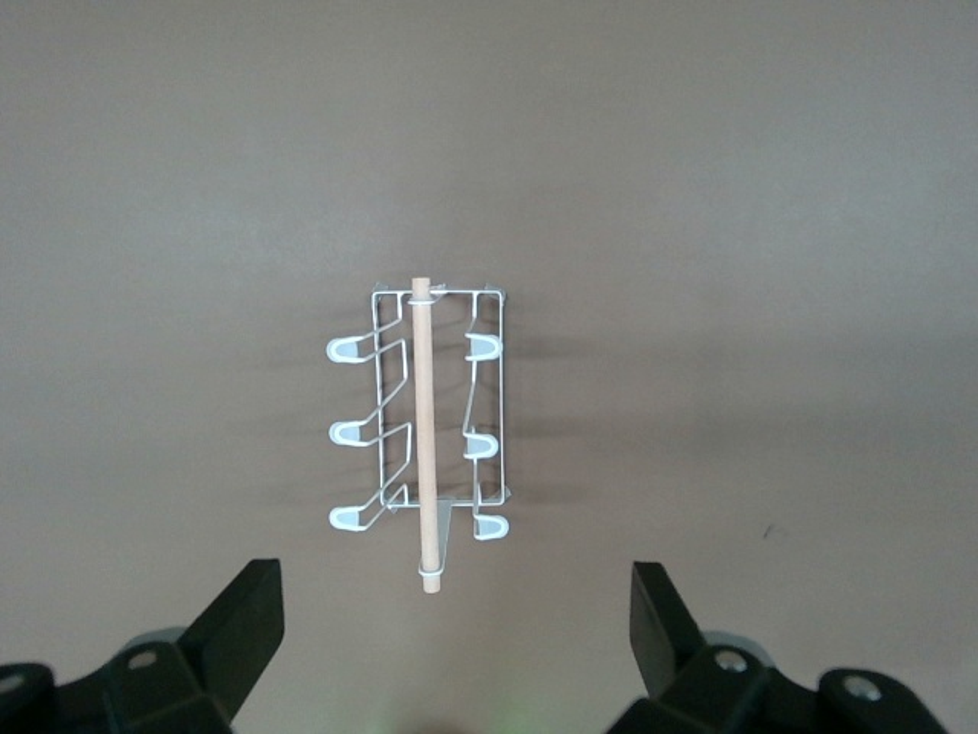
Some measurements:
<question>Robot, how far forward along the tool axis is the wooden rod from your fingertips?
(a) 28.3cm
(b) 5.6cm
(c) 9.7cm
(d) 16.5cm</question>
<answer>(a)</answer>
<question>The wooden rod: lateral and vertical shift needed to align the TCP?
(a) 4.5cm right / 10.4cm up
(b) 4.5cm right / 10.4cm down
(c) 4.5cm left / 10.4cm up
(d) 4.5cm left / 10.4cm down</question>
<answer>(c)</answer>
